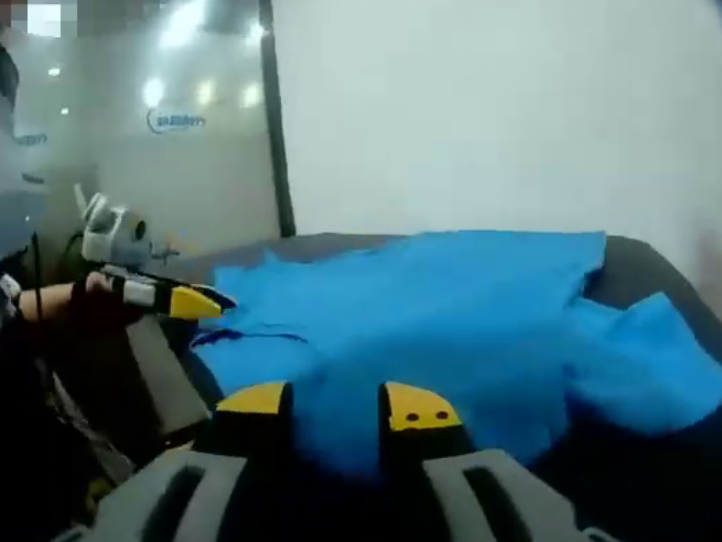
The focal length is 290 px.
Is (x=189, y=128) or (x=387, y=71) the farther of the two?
(x=189, y=128)

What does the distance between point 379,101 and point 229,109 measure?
0.644 m

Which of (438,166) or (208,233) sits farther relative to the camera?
(208,233)

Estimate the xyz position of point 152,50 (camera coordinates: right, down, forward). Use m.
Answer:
(-0.762, -0.807, 0.623)

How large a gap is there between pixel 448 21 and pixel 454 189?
1.215 ft

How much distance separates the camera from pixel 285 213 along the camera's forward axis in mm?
1055

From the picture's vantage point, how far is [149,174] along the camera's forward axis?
756 mm

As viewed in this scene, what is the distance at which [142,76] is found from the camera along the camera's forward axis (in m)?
0.637

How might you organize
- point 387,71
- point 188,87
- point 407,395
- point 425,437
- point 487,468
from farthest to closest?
1. point 188,87
2. point 387,71
3. point 407,395
4. point 425,437
5. point 487,468

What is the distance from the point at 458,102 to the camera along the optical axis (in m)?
0.479

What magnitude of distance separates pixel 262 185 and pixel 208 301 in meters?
0.891

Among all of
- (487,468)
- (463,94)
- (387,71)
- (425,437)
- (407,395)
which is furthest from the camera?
(387,71)

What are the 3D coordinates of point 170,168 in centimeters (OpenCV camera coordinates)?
(-65.8, -34.6, 80.4)

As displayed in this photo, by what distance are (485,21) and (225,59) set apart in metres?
0.967

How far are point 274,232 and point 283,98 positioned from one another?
51.6 cm

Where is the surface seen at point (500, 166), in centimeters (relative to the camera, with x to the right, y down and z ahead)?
(26.0, -18.7, 46.6)

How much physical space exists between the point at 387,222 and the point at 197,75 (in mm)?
912

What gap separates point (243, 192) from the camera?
0.992 meters

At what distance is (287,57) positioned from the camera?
0.800 m

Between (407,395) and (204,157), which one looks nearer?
(407,395)

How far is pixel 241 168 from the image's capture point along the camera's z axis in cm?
97.2

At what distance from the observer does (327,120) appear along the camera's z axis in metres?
0.745

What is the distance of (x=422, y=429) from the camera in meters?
0.079
